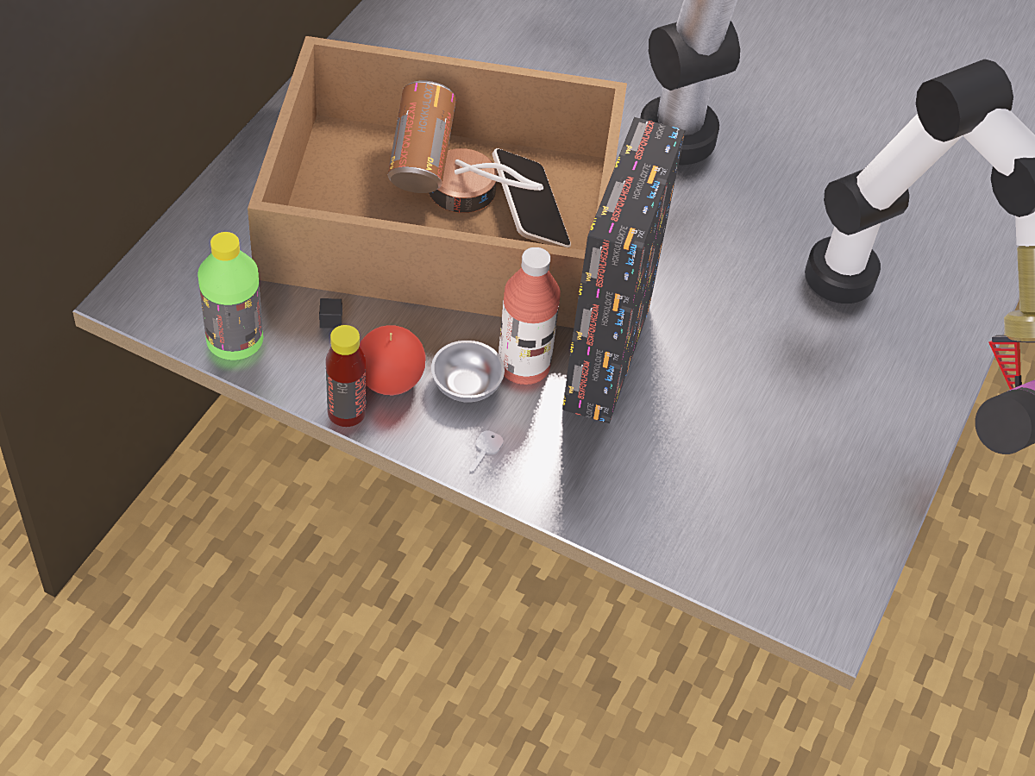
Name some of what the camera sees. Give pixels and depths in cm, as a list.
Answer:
- box (621, 268): 165.0 cm

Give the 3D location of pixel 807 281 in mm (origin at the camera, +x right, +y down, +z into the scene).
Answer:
(351, -129, 1994)

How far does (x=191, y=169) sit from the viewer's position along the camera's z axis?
2358 mm

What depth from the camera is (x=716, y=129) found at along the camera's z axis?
2.106 m

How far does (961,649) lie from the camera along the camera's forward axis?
2.576 metres

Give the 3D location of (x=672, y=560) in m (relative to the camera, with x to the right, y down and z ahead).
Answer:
(0.164, 0.182, 1.742)

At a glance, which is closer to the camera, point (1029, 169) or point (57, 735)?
point (1029, 169)

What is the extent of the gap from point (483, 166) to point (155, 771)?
3.343 feet

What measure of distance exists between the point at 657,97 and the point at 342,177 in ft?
1.386

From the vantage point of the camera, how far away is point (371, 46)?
202.9cm

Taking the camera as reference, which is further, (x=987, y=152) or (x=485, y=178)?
(x=485, y=178)

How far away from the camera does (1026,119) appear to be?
7.252 ft

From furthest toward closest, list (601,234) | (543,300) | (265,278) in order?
(265,278), (543,300), (601,234)

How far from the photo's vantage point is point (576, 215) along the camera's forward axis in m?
2.039

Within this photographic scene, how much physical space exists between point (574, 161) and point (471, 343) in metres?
0.352

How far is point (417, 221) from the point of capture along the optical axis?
2014mm

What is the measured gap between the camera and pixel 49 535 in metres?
2.422

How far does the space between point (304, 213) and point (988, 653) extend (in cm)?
136.0
